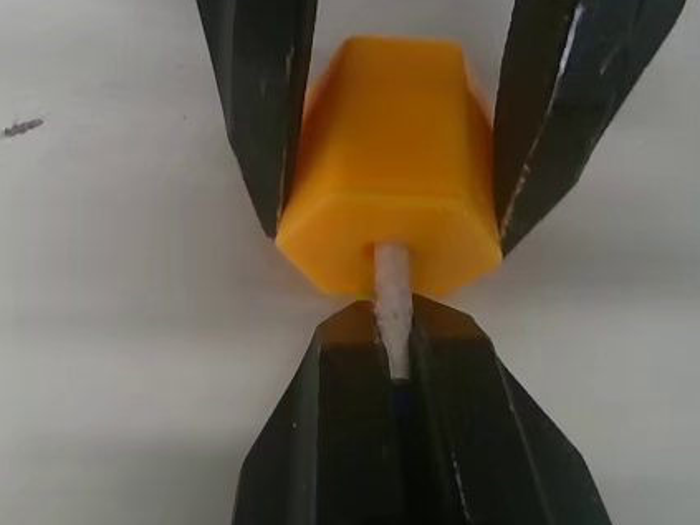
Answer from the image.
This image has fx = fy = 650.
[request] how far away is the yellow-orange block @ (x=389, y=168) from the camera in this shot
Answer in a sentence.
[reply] It's roughly 85 millimeters from the lens.
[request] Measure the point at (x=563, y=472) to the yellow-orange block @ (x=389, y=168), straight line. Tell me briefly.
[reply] Best guess: 42 millimeters.
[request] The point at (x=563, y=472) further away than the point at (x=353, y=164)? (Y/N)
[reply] N.
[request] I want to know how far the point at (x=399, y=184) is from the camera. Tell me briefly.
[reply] Looks like 84 millimeters.
